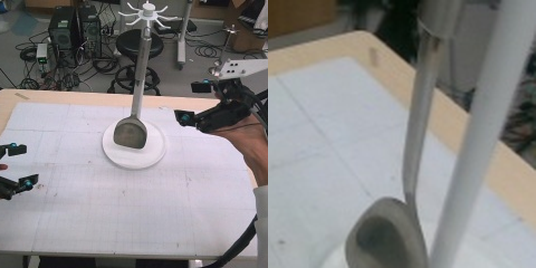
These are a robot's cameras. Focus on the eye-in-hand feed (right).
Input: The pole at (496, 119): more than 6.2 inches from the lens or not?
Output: Yep.
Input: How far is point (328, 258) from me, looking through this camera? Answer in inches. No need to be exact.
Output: Approx. 17 inches.
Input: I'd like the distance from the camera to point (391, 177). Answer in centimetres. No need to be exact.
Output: Approx. 54 centimetres.
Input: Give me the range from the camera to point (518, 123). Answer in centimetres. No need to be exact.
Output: Approx. 176 centimetres.
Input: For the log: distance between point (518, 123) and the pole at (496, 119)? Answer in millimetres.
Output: Approx. 1557 millimetres.
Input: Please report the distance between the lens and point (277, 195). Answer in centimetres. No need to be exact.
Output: Approx. 49 centimetres.
